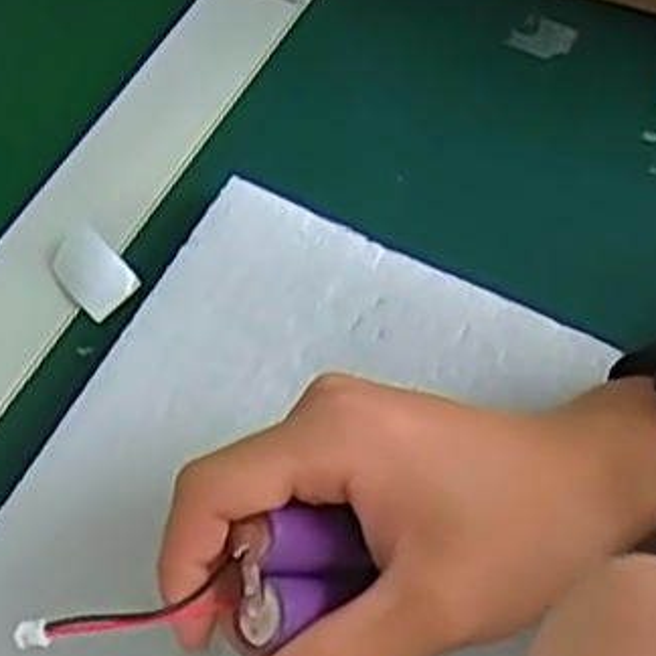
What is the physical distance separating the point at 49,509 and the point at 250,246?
0.107m

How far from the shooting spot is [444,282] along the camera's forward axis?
38.6cm

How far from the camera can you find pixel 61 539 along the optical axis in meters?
0.350

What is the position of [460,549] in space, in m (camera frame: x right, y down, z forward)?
(0.032, 0.053, 0.284)

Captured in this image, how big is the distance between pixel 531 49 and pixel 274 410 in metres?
0.184

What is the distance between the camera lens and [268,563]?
289 mm

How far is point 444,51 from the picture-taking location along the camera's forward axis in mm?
451

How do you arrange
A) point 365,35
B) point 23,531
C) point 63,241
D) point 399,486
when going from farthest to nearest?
point 365,35 > point 63,241 > point 23,531 > point 399,486

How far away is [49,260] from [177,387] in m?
0.071

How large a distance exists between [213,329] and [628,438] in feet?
0.456

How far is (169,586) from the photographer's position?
28.8 centimetres

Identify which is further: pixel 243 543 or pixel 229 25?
pixel 229 25

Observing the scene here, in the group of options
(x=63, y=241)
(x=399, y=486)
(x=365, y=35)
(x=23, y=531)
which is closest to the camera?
(x=399, y=486)

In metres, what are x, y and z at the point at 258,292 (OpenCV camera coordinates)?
(-0.023, -0.012, 0.385)

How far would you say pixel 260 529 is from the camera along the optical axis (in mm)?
289

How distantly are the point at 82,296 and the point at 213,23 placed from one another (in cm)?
13.7

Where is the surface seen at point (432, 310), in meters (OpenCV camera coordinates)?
(0.034, -0.006, 0.382)

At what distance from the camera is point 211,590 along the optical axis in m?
0.291

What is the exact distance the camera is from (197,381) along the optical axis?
1.217ft

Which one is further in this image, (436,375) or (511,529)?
(436,375)

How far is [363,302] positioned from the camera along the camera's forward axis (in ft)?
1.257

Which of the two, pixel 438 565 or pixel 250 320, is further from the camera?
pixel 250 320

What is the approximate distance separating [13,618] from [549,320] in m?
0.187
